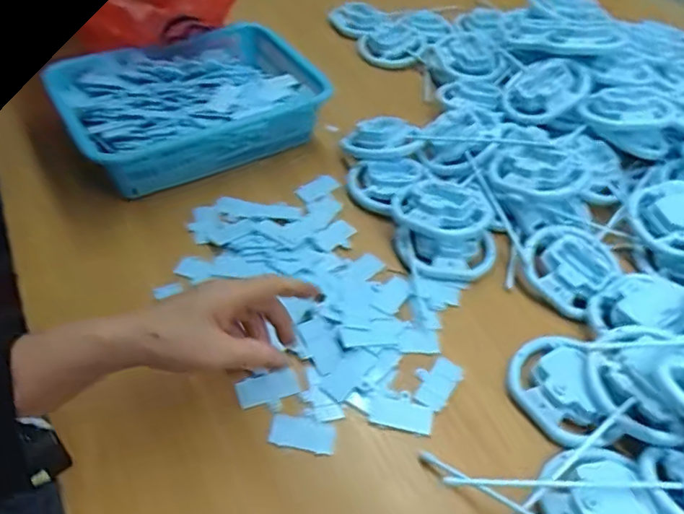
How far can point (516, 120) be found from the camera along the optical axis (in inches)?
28.47

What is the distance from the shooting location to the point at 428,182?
63.4 cm

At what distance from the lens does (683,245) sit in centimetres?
58.6

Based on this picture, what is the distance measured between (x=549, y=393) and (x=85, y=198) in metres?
0.505

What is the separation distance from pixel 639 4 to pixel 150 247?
1.147 m

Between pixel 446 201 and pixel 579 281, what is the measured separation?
0.502 ft

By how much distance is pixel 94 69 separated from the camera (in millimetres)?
680

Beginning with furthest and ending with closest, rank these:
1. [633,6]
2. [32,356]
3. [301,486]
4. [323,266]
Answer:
[633,6] → [323,266] → [301,486] → [32,356]

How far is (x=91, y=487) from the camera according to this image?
41.3 centimetres

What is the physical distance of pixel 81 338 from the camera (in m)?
0.386

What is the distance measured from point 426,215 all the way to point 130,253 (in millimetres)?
326

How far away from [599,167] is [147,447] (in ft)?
1.851

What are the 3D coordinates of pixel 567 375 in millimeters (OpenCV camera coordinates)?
(192, 101, 485)

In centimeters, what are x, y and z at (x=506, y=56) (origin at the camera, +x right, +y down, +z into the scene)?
(24.4, -29.8, 84.8)

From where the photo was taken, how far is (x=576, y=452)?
17.34 inches

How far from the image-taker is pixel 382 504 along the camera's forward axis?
1.433ft

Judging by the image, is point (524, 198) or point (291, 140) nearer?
point (524, 198)

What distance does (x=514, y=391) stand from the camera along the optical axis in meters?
0.493

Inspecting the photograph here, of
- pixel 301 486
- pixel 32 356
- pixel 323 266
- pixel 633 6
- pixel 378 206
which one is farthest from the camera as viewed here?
pixel 633 6

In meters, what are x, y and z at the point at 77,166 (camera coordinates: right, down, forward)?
(-0.276, -0.095, 0.594)

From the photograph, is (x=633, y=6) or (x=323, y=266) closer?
(x=323, y=266)

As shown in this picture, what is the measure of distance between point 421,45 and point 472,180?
0.353m
